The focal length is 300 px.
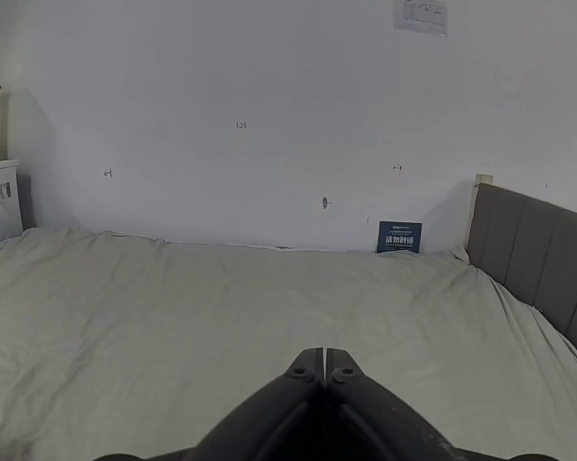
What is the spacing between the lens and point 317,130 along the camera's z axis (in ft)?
3.576

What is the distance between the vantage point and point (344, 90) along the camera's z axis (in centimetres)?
103.6

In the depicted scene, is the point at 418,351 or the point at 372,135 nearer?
the point at 418,351

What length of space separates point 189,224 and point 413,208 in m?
0.919

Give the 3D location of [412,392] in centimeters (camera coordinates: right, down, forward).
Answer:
(20.2, 28.0, 43.9)

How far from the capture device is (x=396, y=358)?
52.7 cm

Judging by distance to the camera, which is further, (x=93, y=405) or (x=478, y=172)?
(x=478, y=172)

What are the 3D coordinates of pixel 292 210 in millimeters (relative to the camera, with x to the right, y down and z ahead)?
(15, -76, 1183)

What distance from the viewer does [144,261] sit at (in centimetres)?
95.8

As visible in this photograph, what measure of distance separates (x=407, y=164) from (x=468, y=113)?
336mm

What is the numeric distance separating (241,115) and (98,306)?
2.701 ft

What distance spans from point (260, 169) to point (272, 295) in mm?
550

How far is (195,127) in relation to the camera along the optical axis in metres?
1.139

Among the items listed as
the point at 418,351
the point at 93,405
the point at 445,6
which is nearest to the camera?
the point at 93,405

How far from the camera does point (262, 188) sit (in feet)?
3.849

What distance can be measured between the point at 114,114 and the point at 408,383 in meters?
1.437

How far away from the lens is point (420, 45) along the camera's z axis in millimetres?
945

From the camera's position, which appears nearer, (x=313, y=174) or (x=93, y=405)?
(x=93, y=405)

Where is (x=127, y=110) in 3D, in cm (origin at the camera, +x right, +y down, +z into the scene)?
(-71.4, -50.7, 115.1)

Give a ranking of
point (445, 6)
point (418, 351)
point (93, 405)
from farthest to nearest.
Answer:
point (445, 6), point (418, 351), point (93, 405)

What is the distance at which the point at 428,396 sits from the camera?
16.73 inches

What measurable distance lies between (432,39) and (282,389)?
1.280m

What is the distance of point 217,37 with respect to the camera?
1.030 metres
